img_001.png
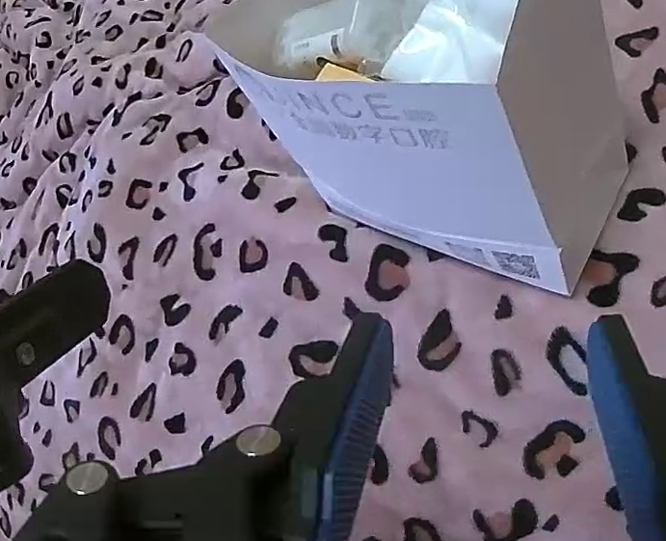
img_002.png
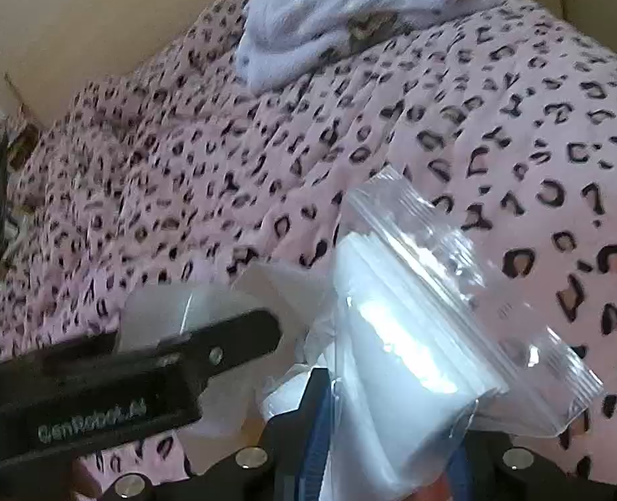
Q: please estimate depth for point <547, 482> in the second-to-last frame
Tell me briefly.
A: Approximately 0.321 m.
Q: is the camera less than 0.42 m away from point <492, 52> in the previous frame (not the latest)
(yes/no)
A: Yes.
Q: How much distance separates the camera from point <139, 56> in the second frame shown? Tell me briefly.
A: Close to 1.356 m.
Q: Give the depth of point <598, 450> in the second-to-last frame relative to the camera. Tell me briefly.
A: 0.314 m.
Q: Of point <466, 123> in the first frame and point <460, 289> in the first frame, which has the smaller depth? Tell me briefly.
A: Point <466, 123> in the first frame.
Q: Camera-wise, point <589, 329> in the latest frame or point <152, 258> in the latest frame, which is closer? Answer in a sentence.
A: Point <589, 329> in the latest frame is in front.
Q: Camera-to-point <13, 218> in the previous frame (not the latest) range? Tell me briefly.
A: Approximately 0.712 m.
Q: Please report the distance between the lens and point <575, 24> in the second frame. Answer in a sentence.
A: The camera is 1.090 m from point <575, 24> in the second frame.
